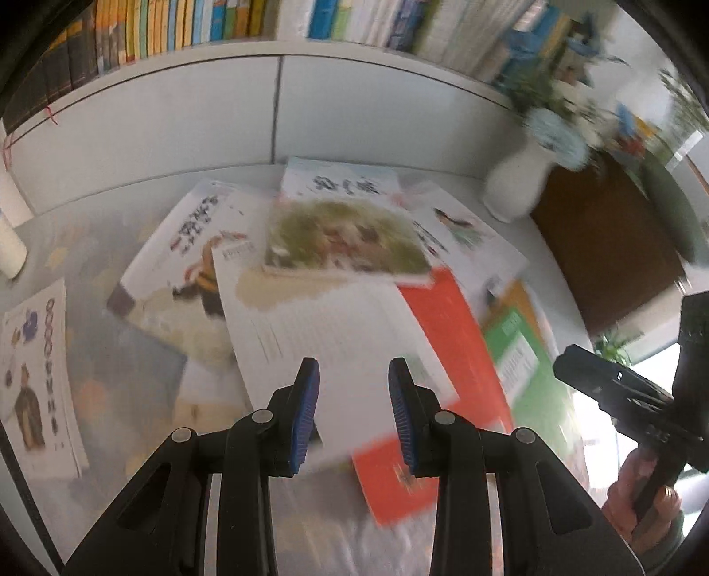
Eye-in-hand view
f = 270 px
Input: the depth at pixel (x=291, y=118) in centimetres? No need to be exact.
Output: 31
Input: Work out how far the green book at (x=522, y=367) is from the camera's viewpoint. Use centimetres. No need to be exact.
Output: 27
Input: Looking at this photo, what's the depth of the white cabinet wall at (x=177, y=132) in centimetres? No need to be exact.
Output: 26
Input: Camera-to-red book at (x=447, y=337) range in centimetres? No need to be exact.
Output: 26
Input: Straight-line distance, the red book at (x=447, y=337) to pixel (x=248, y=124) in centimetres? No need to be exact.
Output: 36
